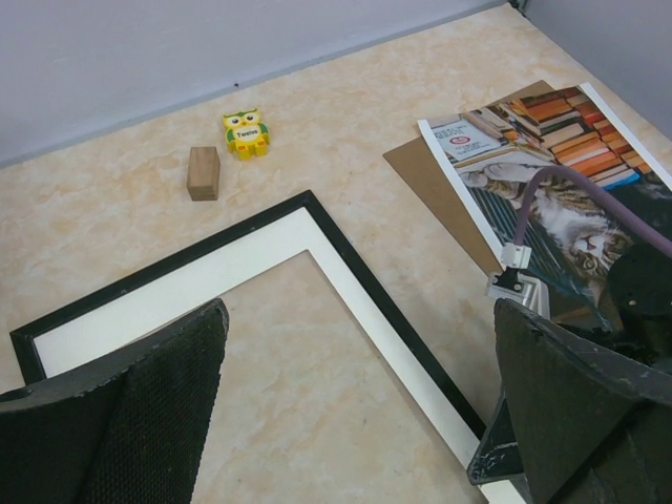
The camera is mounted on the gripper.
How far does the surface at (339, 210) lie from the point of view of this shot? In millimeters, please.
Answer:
About 549 millimeters
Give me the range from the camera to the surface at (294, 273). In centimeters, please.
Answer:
About 50.4 centimeters
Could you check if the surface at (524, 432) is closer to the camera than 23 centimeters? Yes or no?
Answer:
Yes
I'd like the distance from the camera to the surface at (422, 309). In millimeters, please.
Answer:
About 488 millimeters
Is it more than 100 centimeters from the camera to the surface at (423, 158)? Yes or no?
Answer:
No
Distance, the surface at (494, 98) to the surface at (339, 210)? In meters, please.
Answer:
About 0.309 meters
